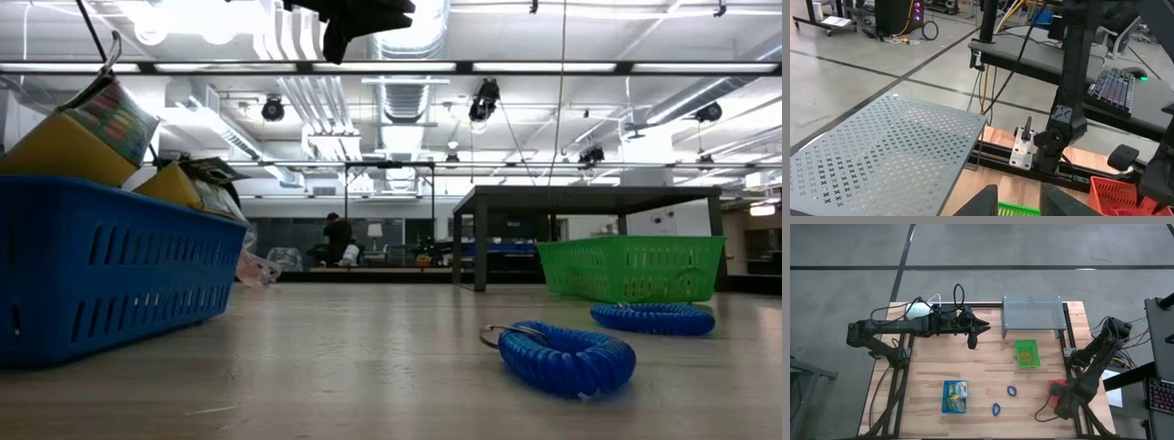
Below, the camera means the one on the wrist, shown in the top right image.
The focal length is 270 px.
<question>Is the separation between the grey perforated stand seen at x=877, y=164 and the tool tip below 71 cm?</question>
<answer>yes</answer>
